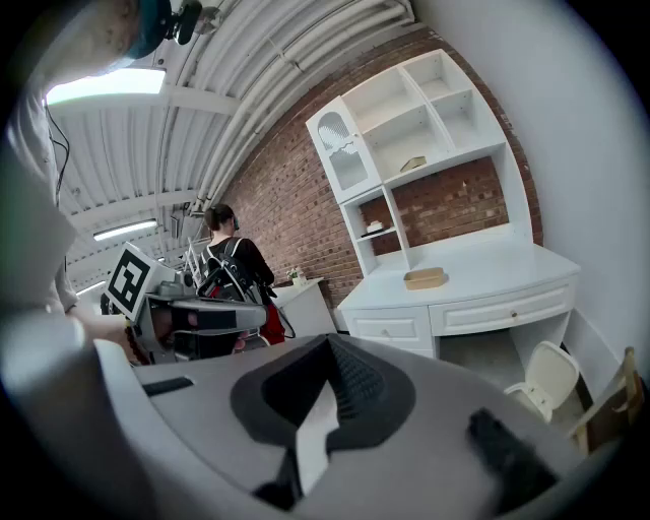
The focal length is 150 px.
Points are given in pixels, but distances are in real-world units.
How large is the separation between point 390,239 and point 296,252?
99.9 centimetres

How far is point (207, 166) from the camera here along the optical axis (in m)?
1.627

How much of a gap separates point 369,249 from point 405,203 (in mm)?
422

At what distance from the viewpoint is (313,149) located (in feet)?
3.944

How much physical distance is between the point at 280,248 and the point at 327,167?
1.155 metres

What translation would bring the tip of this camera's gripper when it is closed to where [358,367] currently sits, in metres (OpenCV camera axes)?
(0.023, 0.005, -0.036)

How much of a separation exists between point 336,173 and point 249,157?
58.98 inches

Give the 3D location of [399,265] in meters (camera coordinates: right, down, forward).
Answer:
(0.466, 0.048, 0.951)

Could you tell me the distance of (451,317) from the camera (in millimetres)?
440

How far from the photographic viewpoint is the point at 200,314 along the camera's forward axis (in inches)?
4.87

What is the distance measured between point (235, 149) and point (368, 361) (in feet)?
6.967

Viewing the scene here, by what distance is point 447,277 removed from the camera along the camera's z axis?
1.835 feet

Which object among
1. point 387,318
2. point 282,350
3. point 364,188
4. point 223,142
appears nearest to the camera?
point 282,350

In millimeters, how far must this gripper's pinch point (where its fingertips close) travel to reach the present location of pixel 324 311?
1499

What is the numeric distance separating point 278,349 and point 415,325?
0.616 meters

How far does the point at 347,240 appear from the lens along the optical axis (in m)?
1.319

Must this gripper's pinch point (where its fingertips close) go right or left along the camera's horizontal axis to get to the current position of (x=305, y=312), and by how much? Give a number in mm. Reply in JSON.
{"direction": "left", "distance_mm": 207}

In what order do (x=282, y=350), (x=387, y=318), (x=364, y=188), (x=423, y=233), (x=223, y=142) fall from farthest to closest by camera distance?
(x=223, y=142) > (x=423, y=233) > (x=364, y=188) > (x=387, y=318) > (x=282, y=350)

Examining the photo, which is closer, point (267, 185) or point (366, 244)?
point (366, 244)

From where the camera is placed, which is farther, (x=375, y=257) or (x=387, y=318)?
(x=375, y=257)

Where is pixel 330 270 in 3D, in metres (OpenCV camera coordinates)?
(0.020, 0.123, 1.506)

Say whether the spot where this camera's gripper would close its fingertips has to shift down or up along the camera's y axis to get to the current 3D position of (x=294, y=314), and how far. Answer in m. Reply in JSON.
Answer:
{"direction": "down", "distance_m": 0.434}

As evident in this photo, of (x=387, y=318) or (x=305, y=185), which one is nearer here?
(x=387, y=318)

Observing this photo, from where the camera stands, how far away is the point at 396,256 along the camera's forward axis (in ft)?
3.482

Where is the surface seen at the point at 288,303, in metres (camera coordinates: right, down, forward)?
(-0.335, 0.380, 1.244)

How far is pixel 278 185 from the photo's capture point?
1.510m

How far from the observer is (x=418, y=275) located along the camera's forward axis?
25.57 inches
